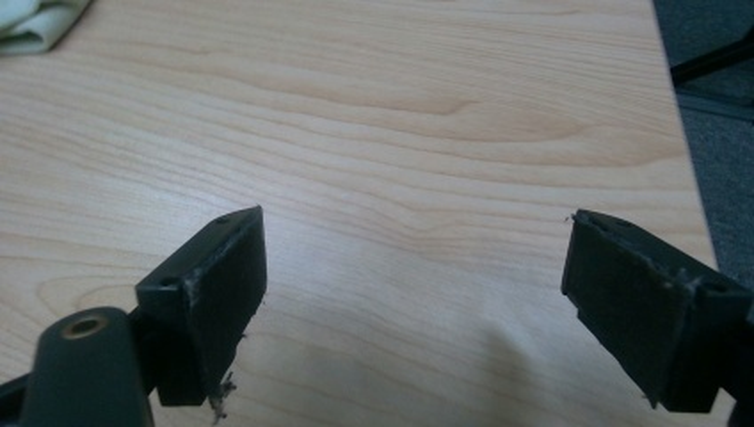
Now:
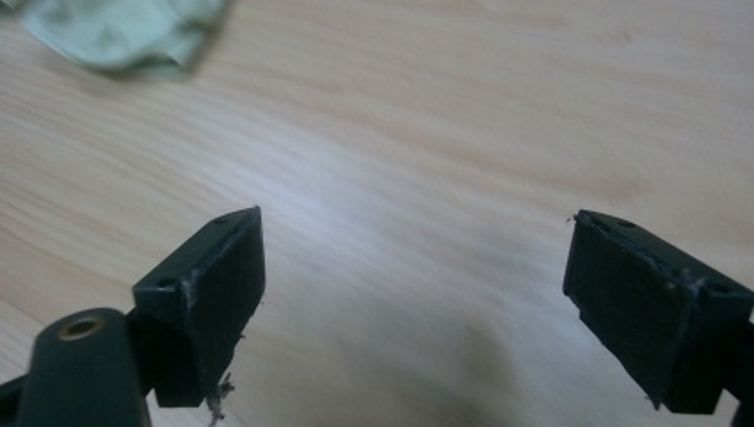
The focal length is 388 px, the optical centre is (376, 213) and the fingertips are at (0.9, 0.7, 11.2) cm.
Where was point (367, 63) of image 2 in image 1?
[233, 29]
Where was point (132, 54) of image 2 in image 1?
out of view
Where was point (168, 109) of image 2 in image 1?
[30, 77]
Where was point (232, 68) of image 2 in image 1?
[101, 42]
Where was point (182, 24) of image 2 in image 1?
[45, 2]
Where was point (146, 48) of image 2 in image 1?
[4, 23]
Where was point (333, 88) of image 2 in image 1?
[201, 51]
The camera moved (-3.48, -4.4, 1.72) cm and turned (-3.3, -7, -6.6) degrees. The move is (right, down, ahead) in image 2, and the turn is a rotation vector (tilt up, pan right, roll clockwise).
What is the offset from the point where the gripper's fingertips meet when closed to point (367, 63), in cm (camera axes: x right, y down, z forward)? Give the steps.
In image 1: (233, 29)
Lens distortion: small
Corrected for the turn = (233, 29) rotated by (3.3, 7, 6.6) degrees = (304, -5)
Disparity in y = -5 - 63 = -68 px
Pixels from centre = -5 - 213 = -218 px
Depth = (focal length * move down - pixels from centre * move ahead) / disparity = (388 * (-4.4) - (-218) * 1.72) / (-68) = (-1707.2 - (-374.96)) / (-68) = -1332.24 / (-68) = 19.6 cm
Right of the camera = (x - centre x) * depth / focal length = (367 - 376) * 19.6 / 388 = -0.5 cm
Down from the camera = (y - centre y) * depth / focal length = (63 - 213) * 19.6 / 388 = -7.6 cm
From the fingertips = (right, down, depth) - fingertips = (-0.5, -7.6, 19.6) - (0.9, 0.7, 11.2) = (-1.4, -8.3, 8.4) cm
Between the fingers? no
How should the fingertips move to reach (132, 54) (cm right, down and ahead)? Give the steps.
In image 1: out of view, so can't triangulate
Depth ≈ 19.2 cm
Right of the camera ≈ -12.2 cm
Down from the camera ≈ -8.0 cm
From the fingertips = (right, down, depth) - fingertips = (-12.2, -8.0, 19.2) - (0.9, 0.7, 11.2) = (-13.1, -8.7, 8.0) cm
Between the fingers? no
